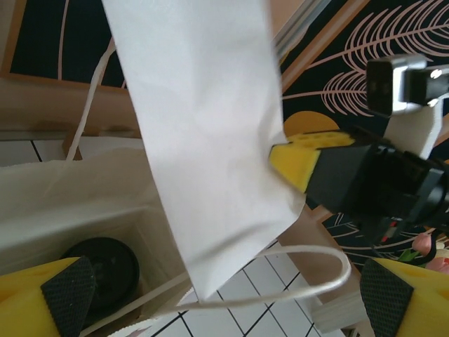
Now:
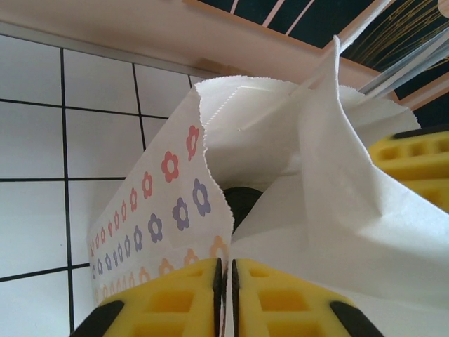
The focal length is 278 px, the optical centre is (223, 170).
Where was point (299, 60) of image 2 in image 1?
hidden
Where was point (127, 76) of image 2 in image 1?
out of view
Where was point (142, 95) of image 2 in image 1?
out of view
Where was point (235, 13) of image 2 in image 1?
[63, 79]
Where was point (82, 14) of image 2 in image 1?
out of view
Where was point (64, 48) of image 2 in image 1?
out of view
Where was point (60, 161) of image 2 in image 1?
out of view
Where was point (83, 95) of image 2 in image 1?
out of view
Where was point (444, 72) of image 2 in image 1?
hidden
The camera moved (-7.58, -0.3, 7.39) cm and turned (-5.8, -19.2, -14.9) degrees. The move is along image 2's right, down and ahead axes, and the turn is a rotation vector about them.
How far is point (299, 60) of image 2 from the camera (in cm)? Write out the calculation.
In image 1: hidden, so can't triangulate
Depth by eye: about 59.7 cm
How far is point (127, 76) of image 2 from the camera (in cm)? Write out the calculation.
In image 1: out of view, so can't triangulate
Depth by eye: about 42.7 cm
